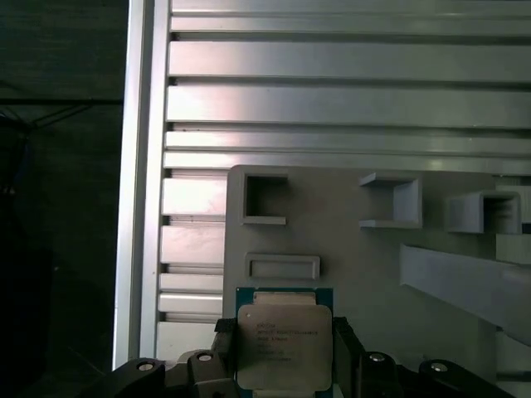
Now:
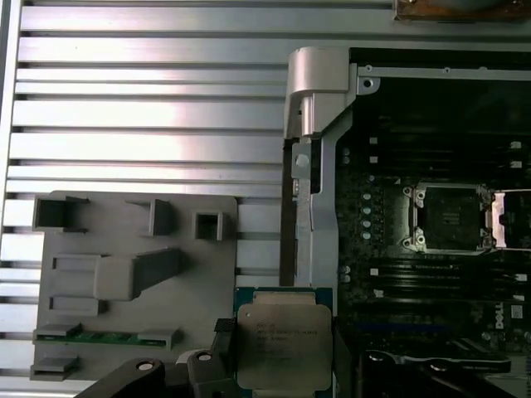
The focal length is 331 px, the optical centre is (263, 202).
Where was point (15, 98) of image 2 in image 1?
[169, 39]
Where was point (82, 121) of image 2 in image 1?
[267, 69]
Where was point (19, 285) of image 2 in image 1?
[189, 297]
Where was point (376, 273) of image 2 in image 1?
out of view
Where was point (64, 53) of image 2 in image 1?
out of view
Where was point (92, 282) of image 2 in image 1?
hidden
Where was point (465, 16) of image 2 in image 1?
out of view
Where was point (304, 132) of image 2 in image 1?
out of view
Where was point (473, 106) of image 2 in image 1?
out of view
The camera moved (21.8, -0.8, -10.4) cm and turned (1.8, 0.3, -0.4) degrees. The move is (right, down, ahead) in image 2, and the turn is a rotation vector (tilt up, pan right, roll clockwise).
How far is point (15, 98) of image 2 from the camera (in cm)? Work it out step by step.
Same point in image 1: (169, 39)
Lens distortion: small
Corrected for the turn = (169, 39) rotated by (-1.8, -0.3, 0.4) degrees = (170, 51)
Shift in x = 170 - 15 = 155 px
Pixels from centre = 170 - 263 = -93 px
Depth = (focal length * move right - pixels from centre * move ahead) / shift = (331 * 21.8 - (-93) * (-10.4)) / 155 = (7215.8 - 967.2) / 155 = 6248.6 / 155 = 40.3 cm
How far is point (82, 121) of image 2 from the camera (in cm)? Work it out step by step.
Same point in image 1: (267, 69)
Lens distortion: small
Corrected for the turn = (267, 69) rotated by (-1.8, -0.3, 0.4) degrees = (266, 81)
Shift in x = 266 - 82 = 184 px
Pixels from centre = 266 - 263 = 3 px
Depth = (focal length * move right - pixels from centre * move ahead) / shift = (331 * 21.8 - 3 * (-10.4)) / 184 = (7215.8 - (-31.2)) / 184 = 7247 / 184 = 39.4 cm
